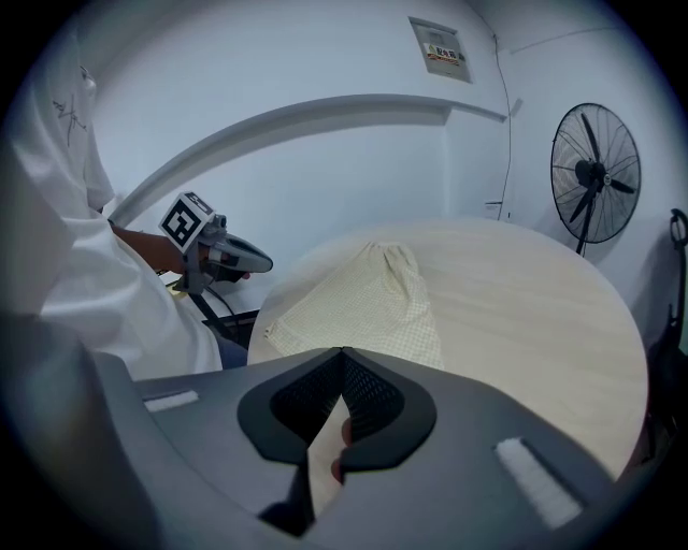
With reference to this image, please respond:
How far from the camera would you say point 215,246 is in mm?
217

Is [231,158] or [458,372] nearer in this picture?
[458,372]

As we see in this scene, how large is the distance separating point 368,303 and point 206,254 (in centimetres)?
28.8

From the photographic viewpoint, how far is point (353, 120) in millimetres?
824

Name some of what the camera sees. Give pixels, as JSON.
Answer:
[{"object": "notice", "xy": [442, 49]}, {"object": "pedestal fan", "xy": [593, 172]}]

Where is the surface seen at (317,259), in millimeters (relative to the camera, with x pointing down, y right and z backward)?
(-31, -92, -524)

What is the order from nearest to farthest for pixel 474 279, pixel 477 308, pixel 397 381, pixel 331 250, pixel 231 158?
pixel 397 381 < pixel 477 308 < pixel 474 279 < pixel 331 250 < pixel 231 158

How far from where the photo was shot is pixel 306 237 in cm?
115.0

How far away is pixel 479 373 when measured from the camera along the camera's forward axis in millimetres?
142

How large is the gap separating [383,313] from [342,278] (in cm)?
14.4

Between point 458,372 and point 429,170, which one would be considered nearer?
point 458,372

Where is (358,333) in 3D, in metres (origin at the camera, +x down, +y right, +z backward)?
(0.099, 0.019, -0.238)

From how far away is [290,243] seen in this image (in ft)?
3.77

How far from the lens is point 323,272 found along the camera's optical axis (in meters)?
0.44

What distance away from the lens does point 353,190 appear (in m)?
1.04

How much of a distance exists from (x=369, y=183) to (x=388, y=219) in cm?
30.7

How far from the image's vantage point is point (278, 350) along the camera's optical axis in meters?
0.24
